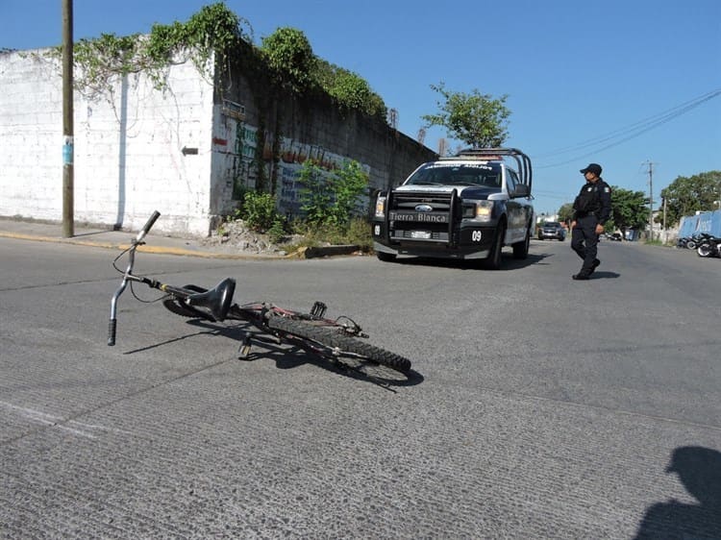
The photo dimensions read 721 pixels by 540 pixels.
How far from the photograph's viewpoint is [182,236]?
12.6 metres

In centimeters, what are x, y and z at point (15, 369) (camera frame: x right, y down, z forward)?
(-209, 60, 333)

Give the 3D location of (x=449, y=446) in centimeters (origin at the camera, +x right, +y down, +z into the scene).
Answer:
(41, 82, 257)

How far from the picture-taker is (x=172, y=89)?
12477mm

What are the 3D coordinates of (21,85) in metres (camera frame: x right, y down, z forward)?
(-8.75, -4.78, 14.21)

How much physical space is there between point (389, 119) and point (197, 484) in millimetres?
22489

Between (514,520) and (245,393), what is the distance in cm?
166

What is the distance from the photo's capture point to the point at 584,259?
9.00m

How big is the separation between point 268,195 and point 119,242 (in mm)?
3462

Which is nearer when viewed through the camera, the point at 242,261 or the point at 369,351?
the point at 369,351

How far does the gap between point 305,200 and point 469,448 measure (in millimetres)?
12495

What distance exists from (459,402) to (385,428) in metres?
0.60

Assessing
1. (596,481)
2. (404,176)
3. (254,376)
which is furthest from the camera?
(404,176)

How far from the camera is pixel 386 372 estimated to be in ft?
11.3

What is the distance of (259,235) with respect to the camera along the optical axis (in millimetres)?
12359

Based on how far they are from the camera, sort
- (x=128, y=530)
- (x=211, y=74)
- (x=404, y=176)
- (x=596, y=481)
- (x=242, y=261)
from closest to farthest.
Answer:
(x=128, y=530)
(x=596, y=481)
(x=242, y=261)
(x=211, y=74)
(x=404, y=176)

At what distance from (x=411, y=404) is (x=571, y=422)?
0.85 meters

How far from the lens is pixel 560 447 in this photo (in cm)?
261

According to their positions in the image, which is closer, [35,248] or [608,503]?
[608,503]

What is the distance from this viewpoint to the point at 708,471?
7.99 feet

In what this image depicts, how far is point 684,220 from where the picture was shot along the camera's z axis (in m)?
42.3

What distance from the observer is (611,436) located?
277 cm

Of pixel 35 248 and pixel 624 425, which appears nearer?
pixel 624 425
